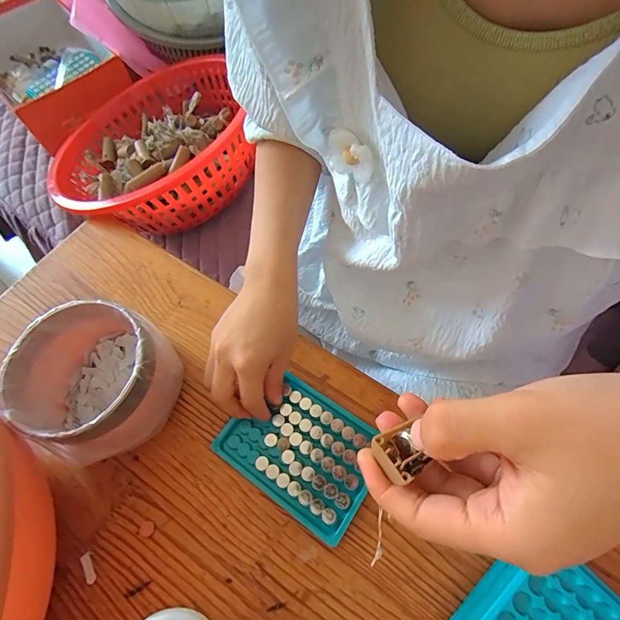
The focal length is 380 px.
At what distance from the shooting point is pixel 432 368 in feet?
1.268

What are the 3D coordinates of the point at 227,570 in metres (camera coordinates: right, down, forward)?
(-0.065, 0.205, 0.303)

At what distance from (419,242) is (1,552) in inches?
11.73

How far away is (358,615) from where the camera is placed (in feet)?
0.932

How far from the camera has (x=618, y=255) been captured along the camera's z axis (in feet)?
0.652

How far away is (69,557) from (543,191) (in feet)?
1.436

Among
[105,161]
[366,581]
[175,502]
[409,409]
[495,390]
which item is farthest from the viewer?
[105,161]

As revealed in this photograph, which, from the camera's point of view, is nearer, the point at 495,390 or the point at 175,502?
the point at 175,502

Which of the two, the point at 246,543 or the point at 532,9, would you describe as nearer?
the point at 532,9

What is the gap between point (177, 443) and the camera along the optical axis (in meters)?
0.352

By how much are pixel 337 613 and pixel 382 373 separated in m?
0.211

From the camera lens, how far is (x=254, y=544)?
1.017 ft

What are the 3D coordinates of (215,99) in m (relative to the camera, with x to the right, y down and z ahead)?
(-0.154, -0.344, 0.629)

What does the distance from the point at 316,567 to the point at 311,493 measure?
5.2cm

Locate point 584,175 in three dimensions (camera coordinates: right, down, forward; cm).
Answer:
(14.6, -7.2, 20.5)

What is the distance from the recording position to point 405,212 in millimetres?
239

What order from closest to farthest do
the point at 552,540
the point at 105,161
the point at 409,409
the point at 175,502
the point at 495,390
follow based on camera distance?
1. the point at 552,540
2. the point at 409,409
3. the point at 175,502
4. the point at 495,390
5. the point at 105,161

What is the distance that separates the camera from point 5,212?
2.304ft

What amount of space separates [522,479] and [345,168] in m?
0.215

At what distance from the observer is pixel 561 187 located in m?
0.213

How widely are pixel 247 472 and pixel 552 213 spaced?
0.297 meters

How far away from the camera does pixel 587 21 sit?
0.178m

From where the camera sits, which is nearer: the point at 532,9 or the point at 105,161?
the point at 532,9
